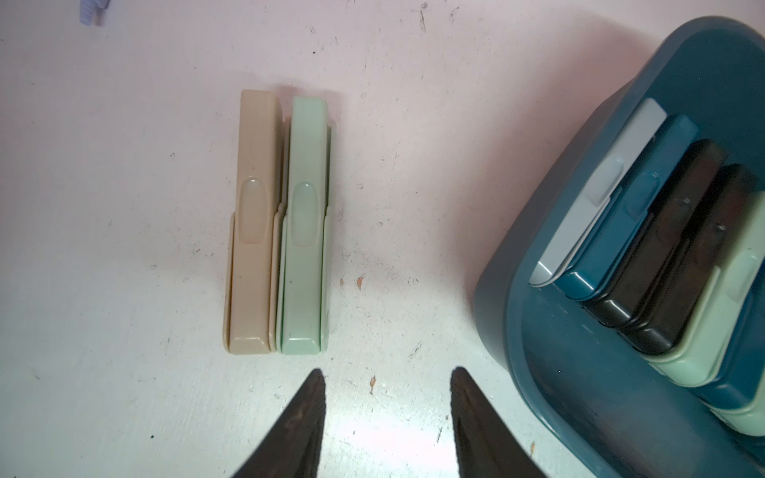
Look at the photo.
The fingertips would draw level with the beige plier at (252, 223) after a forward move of 7.3 centimeters.
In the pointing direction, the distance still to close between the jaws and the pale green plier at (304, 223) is 7.6 centimeters.
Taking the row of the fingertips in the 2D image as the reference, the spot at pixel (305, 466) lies below it.
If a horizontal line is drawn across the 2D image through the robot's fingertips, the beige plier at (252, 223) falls above it.
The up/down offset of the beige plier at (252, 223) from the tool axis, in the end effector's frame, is 2.7 centimeters up.
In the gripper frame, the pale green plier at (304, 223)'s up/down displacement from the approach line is 2.5 centimeters up.
